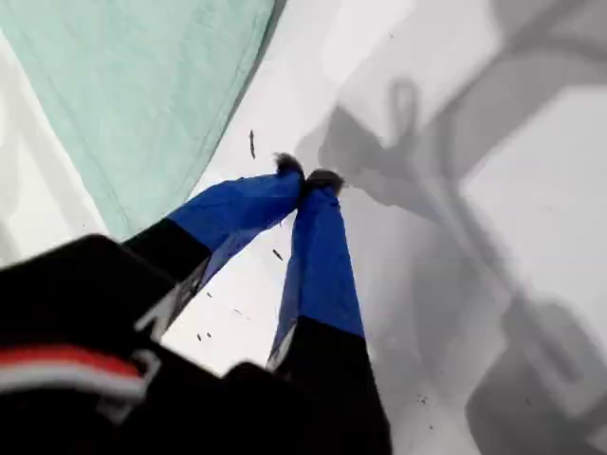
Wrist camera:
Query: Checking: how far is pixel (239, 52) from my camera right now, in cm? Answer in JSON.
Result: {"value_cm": 20}
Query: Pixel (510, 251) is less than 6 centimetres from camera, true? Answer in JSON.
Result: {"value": false}
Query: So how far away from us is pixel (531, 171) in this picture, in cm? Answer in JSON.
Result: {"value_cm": 14}
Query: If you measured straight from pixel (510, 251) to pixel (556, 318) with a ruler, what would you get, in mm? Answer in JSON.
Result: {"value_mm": 25}
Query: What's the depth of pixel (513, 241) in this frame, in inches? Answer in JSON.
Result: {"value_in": 6}
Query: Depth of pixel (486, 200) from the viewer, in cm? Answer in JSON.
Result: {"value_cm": 15}
